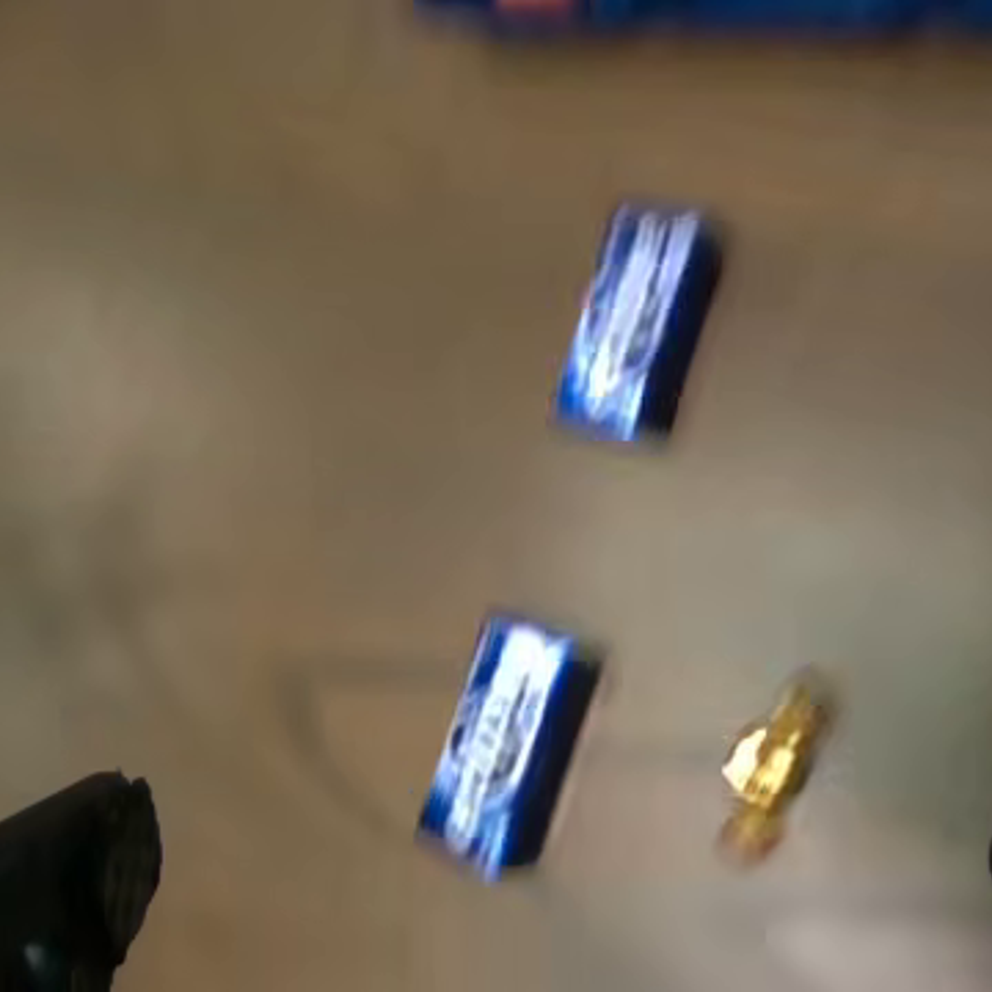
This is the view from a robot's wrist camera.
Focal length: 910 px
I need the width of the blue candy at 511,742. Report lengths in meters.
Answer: About 0.042 meters across.
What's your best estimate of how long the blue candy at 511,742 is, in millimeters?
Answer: Around 78 millimeters long.
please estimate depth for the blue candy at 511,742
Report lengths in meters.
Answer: 0.284 meters from the camera.
